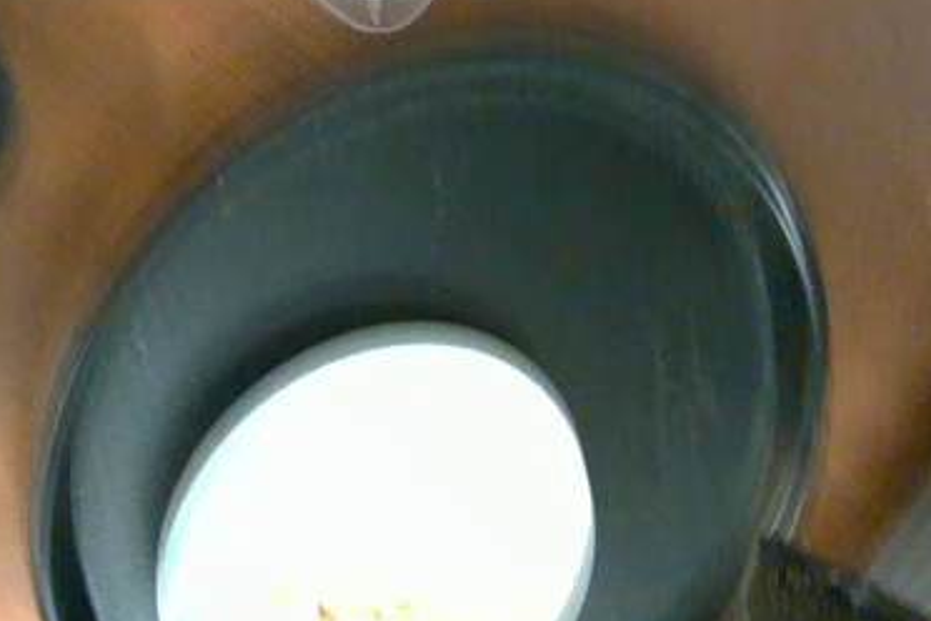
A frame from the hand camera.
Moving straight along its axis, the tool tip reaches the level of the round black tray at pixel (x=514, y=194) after 24.4 centimetres.
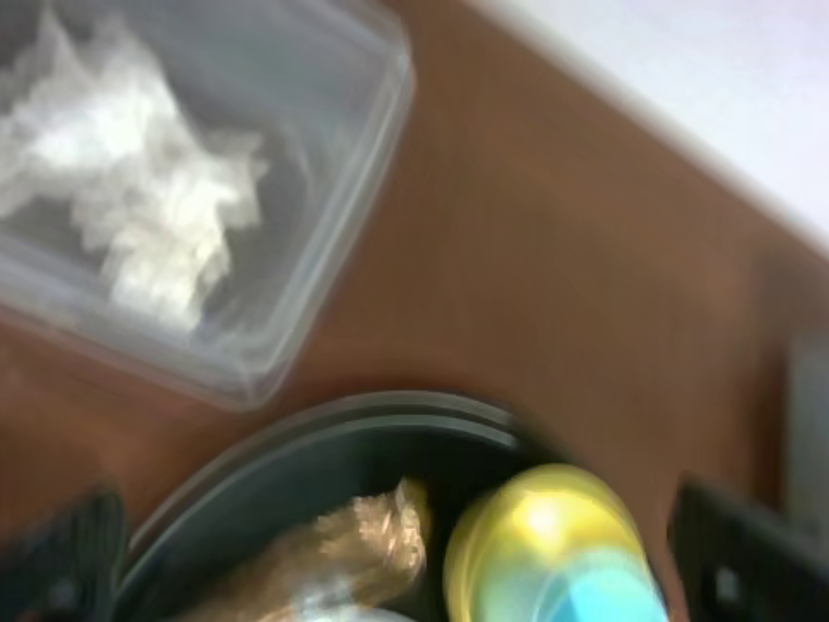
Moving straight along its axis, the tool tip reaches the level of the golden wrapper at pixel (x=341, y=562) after 14.0 centimetres.
